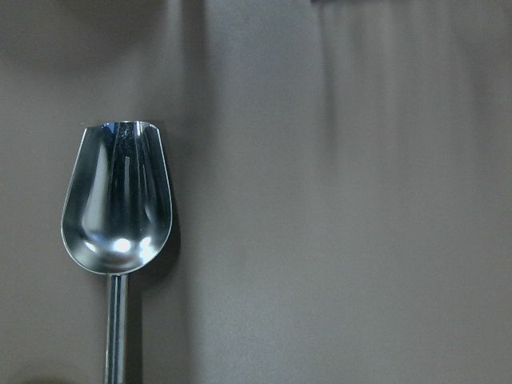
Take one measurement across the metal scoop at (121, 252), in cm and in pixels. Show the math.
Physical size ≈ 7.2 cm
Opposite edges: (69, 252), (157, 252)
Apparent size = 157 - 69 = 88 px
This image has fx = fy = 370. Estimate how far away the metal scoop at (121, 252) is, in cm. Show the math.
Depth = focal length × physical size / apparent size = 370 × 7.2 / 88 = 30.3 cm
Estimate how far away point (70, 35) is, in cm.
36.4
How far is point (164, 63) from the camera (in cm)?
36.4
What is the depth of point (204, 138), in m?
0.363
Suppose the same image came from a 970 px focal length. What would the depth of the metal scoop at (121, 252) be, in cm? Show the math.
Depth = focal length × physical size / apparent size = 970 × 7.2 / 88 = 79.4 cm
